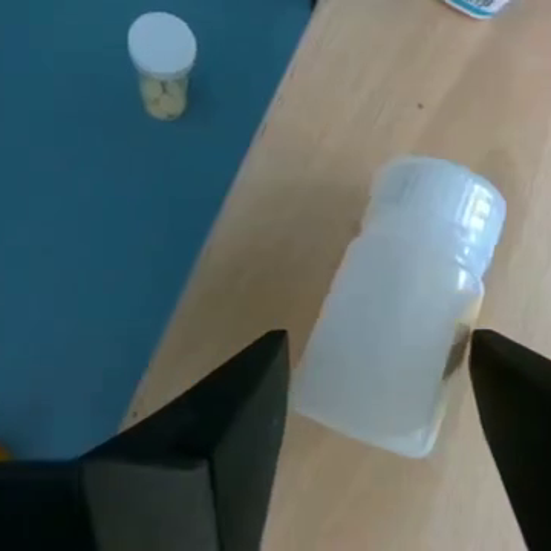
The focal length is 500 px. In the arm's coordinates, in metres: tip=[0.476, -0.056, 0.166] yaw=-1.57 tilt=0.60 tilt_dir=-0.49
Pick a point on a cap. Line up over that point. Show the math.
Cap: at (447, 207)
Where the gripper would land: (392, 354)
Offset right in the picture ≈ 0.007 m
Offset up in the picture ≈ 0.031 m
Picture right, in the arm's axes = (cos(yaw), sin(yaw)) = (cos(-1.57), sin(-1.57)) = (0.001, -1.000)
Picture up, in the arm's axes = (-sin(yaw), cos(yaw)) = (1.000, 0.001)
Move = offset right · picture right + offset up · picture up = 0.007 · (0.001, -1.000) + 0.031 · (1.000, 0.001) = (0.031, -0.007) m
New position = tip + move = (0.476, -0.056) + (0.031, -0.007) = (0.507, -0.063) m
Length of the move = √(0.031² + (-0.007)²) = 0.032 m
Already lined up (within 0.02 m)? 0.032 ≥ 0.02, so no
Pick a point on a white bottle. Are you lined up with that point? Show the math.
White bottle: at (397, 360)
Where the gripper would land: (392, 354)
Offset right in the picture ≈ -0.003 m
Offset up in the picture ≈ -0.001 m
Picture right, in the arm's axes = (cos(yaw), sin(yaw)) = (cos(-1.57), sin(-1.57)) = (0.001, -1.000)
Picture up, in the arm's axes = (-sin(yaw), cos(yaw)) = (1.000, 0.001)
Move = offset right · picture right + offset up · picture up = -0.003 · (0.001, -1.000) + (-0.001) · (1.000, 0.001) = (-0.001, 0.003) m
New position = tip + move = (0.476, -0.056) + (-0.001, 0.003) = (0.475, -0.053) m
Length of the move = √((-0.001)² + 0.003²) = 0.003 m
Lined up (within 0.02 m)? 0.003 < 0.02, so yes
